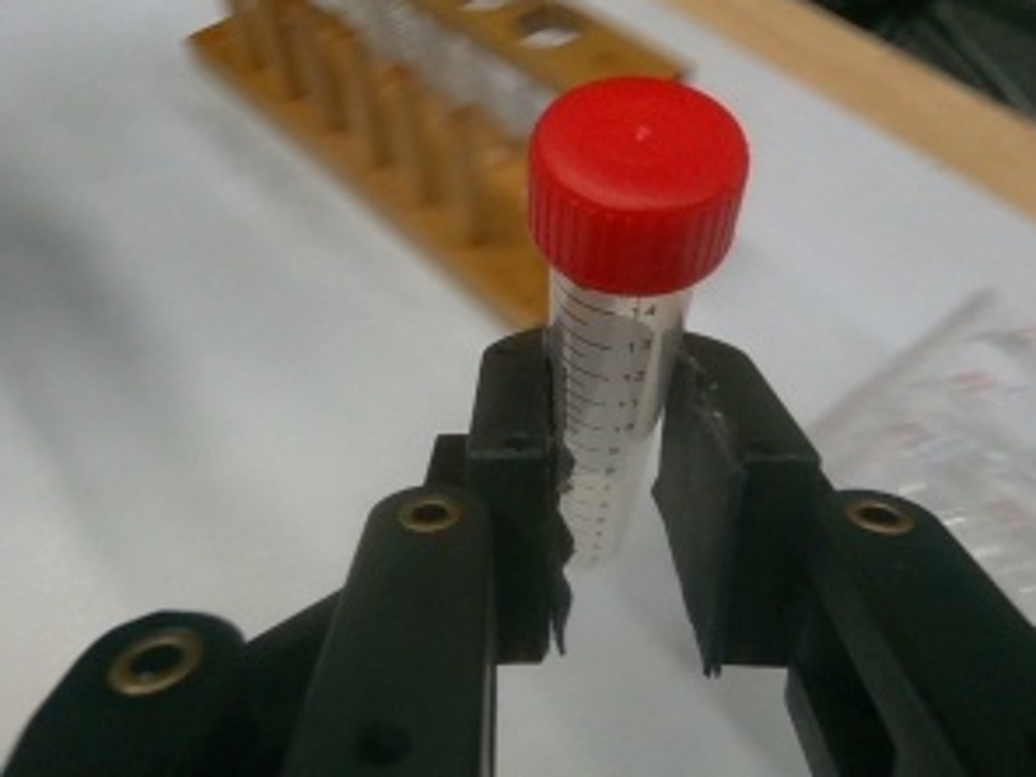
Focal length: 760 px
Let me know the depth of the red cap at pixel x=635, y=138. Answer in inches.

2.3 in

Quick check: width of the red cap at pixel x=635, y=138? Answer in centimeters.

1.6 cm

